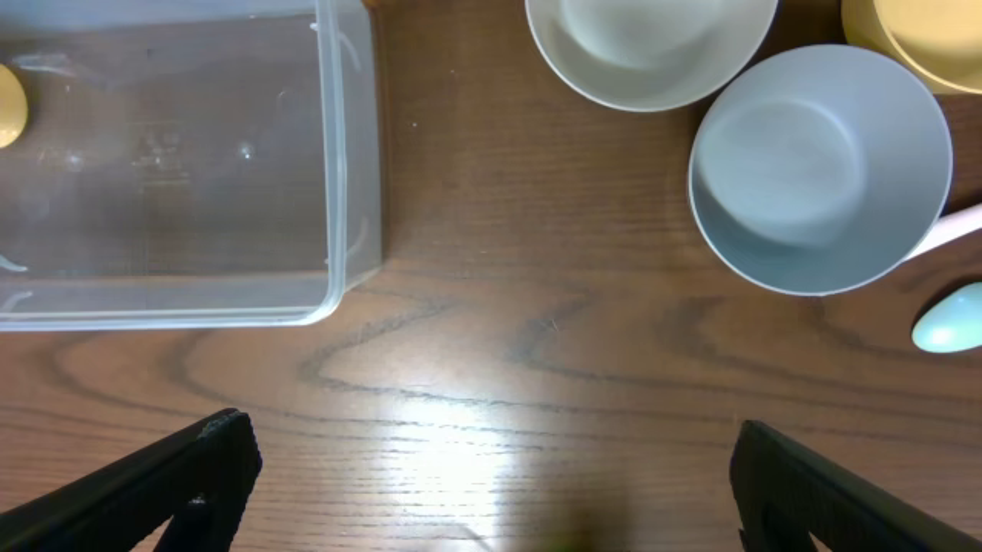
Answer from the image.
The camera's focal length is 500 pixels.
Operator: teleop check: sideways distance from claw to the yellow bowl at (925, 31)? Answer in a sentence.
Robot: The horizontal offset in the image from the tool tip to the yellow bowl at (925, 31) is 9.2in right.
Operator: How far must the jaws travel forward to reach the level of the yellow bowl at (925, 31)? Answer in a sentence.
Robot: The forward offset of the yellow bowl at (925, 31) from the gripper's fingertips along the gripper's axis is 8.9in.
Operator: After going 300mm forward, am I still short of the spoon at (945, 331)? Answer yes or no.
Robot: No.
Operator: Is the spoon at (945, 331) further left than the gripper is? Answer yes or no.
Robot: No.
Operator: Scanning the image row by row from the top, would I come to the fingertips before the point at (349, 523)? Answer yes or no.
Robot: Yes.
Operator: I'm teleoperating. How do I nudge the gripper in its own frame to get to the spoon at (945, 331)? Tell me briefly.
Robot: Move the gripper 10.1in right, 2.9in down and 6.6in forward.
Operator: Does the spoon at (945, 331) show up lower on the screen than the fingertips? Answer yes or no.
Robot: No.
